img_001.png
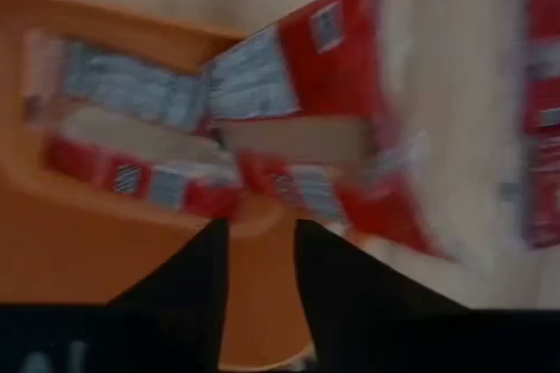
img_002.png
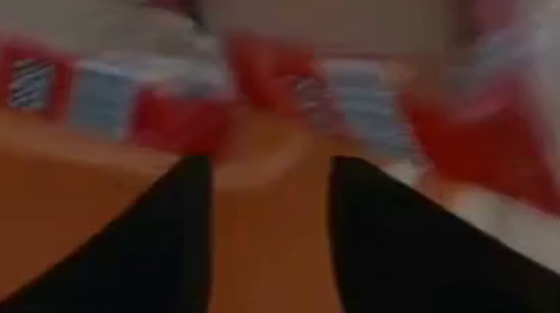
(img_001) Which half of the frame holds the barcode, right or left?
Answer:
left
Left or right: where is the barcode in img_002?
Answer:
left
